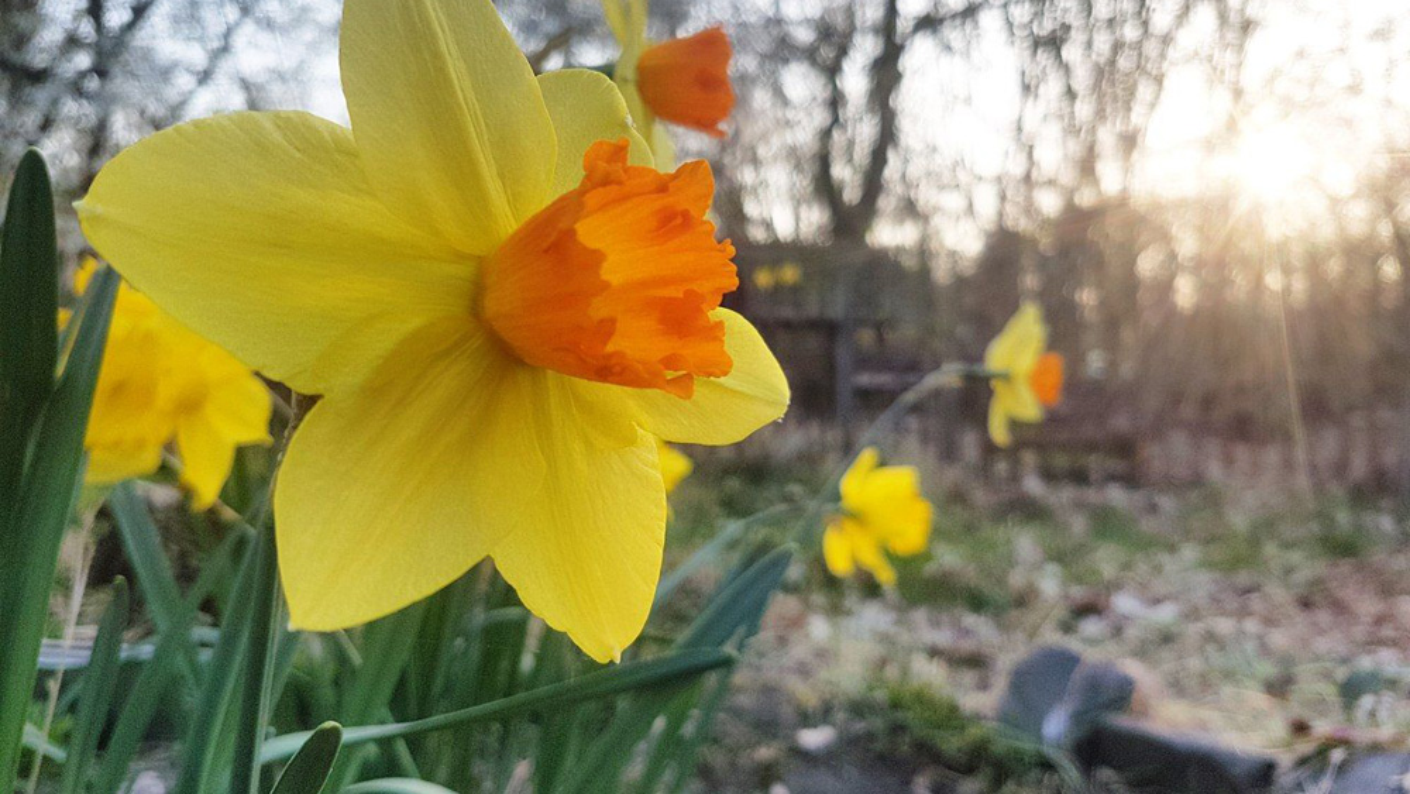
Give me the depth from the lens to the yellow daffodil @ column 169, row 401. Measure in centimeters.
35.1 centimeters
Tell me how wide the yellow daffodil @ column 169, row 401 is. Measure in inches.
2.9 inches
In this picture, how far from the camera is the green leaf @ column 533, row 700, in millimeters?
274 millimeters
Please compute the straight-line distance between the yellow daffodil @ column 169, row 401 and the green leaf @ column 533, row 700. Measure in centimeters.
15.7 centimeters
